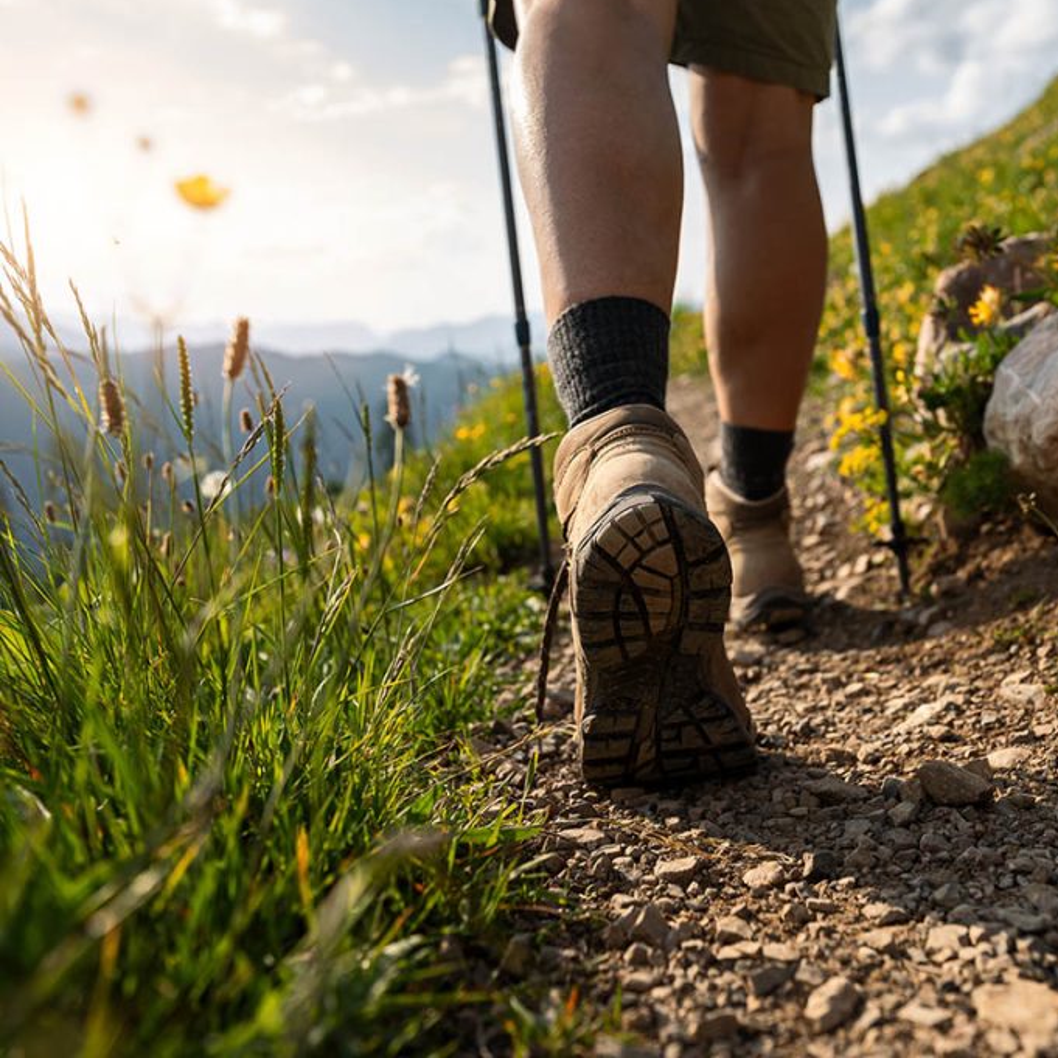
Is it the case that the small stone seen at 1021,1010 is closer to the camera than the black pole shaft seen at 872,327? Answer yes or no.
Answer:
yes
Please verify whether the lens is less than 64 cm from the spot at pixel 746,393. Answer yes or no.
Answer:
no
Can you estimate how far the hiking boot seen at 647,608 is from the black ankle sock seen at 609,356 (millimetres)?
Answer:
That's roughly 183 mm.
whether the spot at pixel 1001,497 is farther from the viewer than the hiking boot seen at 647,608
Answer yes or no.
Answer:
yes
